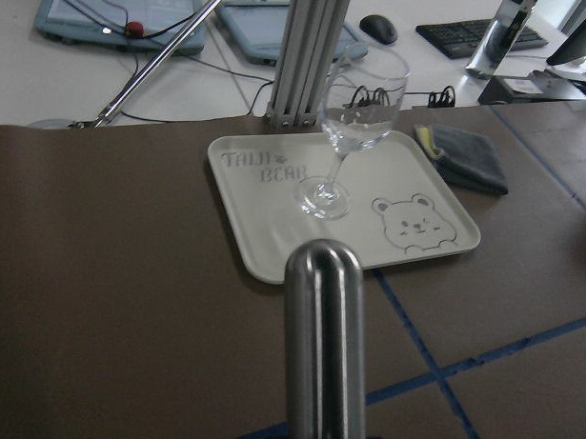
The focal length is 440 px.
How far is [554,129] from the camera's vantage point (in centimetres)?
84.4

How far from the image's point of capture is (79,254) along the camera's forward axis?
43.8cm

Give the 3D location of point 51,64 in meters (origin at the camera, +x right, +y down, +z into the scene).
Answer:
(-0.422, -0.272, 0.778)

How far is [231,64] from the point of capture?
35.03 inches

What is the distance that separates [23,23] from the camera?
0.842 meters

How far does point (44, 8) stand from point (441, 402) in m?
0.932

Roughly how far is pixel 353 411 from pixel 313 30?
0.485 m

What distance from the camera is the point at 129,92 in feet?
2.427

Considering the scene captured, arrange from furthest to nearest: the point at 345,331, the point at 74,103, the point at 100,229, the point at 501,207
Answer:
the point at 74,103 > the point at 501,207 > the point at 100,229 > the point at 345,331

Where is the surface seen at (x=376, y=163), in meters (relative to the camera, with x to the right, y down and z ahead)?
(0.121, -0.081, 0.640)

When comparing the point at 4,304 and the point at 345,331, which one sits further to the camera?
the point at 4,304

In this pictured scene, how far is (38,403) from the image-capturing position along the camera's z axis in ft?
1.131

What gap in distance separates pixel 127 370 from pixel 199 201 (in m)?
0.210

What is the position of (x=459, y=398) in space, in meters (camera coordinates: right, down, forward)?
(0.163, 0.175, 0.430)

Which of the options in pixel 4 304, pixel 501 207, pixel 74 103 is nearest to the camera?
pixel 4 304

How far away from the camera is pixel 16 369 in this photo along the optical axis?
14.09 inches

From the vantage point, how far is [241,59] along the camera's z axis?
912 millimetres

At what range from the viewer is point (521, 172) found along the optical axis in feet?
2.358

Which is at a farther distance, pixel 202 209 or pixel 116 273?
pixel 202 209

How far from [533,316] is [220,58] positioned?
72.0 centimetres

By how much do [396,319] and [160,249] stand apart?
10.30 inches

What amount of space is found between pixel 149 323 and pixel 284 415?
14.8 centimetres

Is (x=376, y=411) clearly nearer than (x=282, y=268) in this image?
Yes
